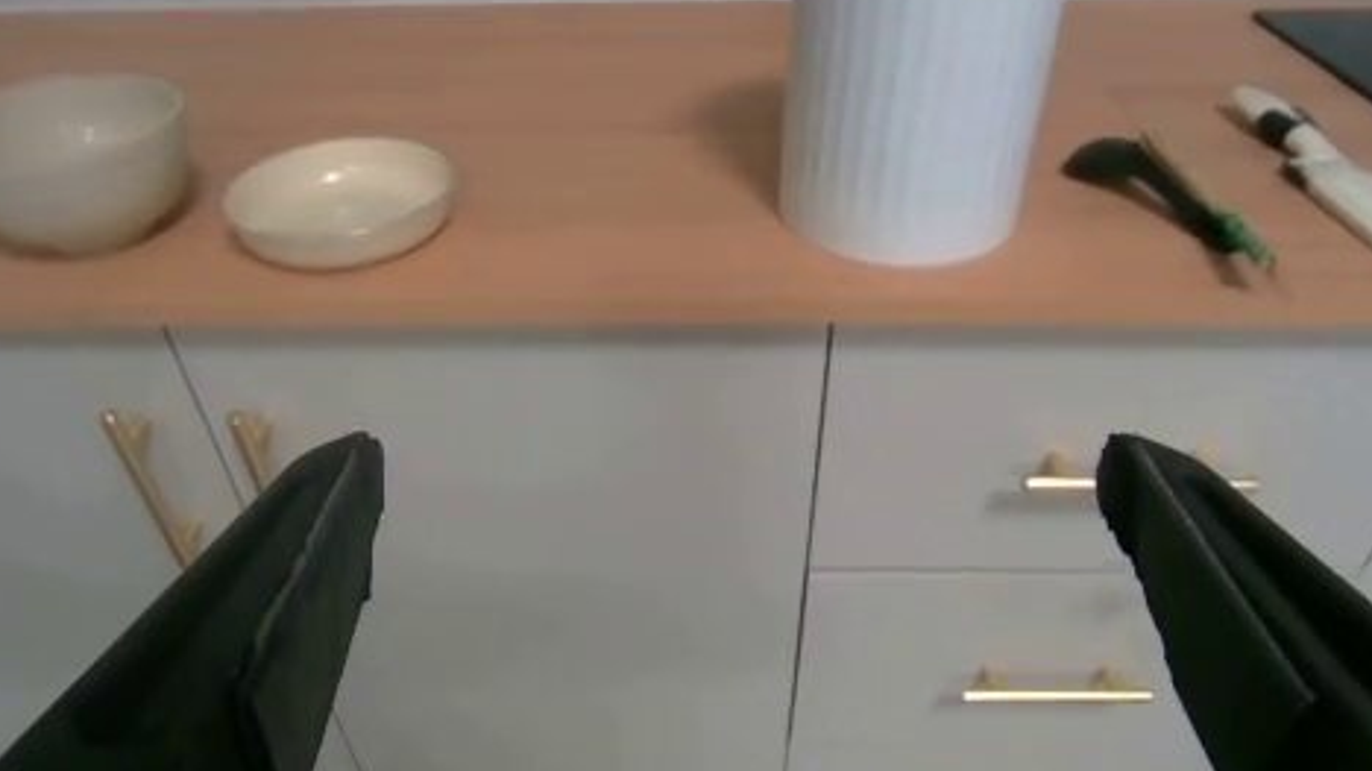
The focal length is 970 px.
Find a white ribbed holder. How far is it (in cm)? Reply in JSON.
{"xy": [921, 89], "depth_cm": 45.3}
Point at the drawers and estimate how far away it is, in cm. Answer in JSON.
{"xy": [1065, 590], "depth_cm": 66.5}
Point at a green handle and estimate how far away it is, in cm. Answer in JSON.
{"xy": [1235, 235], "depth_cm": 51.3}
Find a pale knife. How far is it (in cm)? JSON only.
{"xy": [1341, 180], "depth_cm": 56.7}
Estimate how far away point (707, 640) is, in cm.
70.8
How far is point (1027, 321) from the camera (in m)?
0.50
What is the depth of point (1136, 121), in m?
0.66
